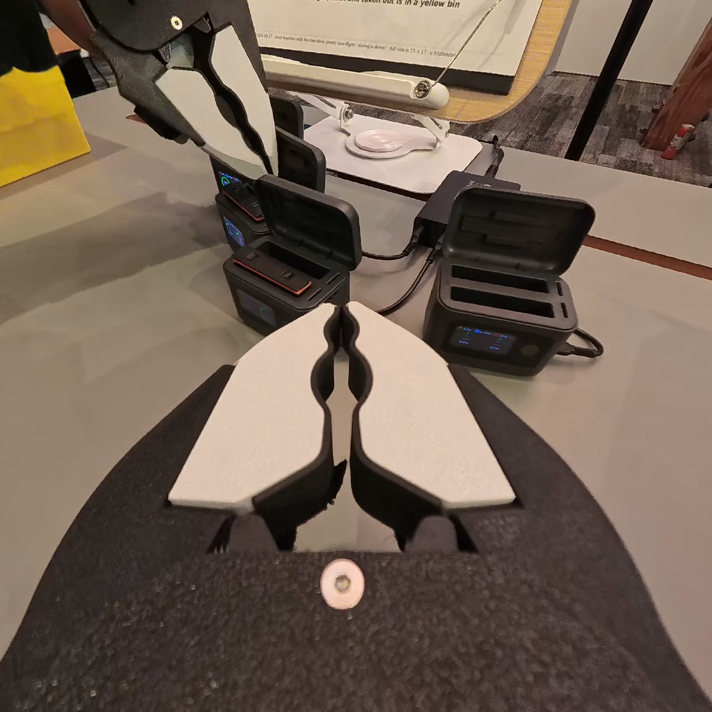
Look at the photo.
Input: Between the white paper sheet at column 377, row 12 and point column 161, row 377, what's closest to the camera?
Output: point column 161, row 377
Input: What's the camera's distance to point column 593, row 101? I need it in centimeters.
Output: ~114.8 cm
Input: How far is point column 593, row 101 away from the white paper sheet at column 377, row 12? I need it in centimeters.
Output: ~128.5 cm
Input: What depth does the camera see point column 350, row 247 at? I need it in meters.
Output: ~0.212 m
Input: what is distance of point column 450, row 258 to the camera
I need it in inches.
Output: ~8.8 in
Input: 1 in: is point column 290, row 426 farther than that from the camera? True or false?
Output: true
